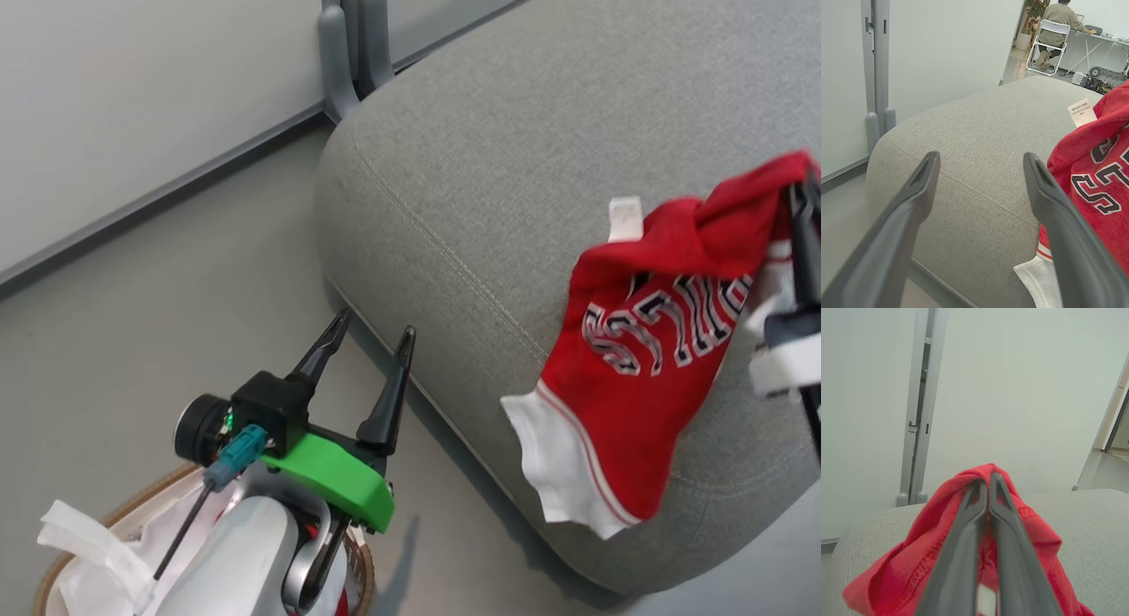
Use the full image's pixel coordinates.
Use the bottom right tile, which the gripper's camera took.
Prompt: Has pixel column 948, row 422 got more than 40 inches of space between it and the camera? Answer yes or no.
Response: No.

Prompt: If I'm looking through this camera, how far away is pixel column 838, row 325 in inches? Roughly is fine. Say it as you would aloud.
Response: Twenty inches.

Prompt: Which has the larger distance to the camera, pixel column 1057, row 460 or pixel column 940, row 361?
Response: Pixel column 1057, row 460.

Prompt: What is the depth value of pixel column 904, row 378 in inches? Roughly is fine. Say it as you would aloud.
Response: Twenty-five inches.

Prompt: Depth estimate for pixel column 858, row 547, please. In inches, please. Roughly is fine. Say it as you would aloud.
Response: Fifteen inches.

Prompt: From the camera, how far is pixel column 858, row 436 in inches? Roughly is fine. Say it as you would aloud.
Response: Twenty-five inches.

Prompt: what's the real distance pixel column 858, row 436 to pixel column 1057, row 460
In inches, please. Roughly is fine. Say it as you would aloud.
Response: Thirty-six inches.

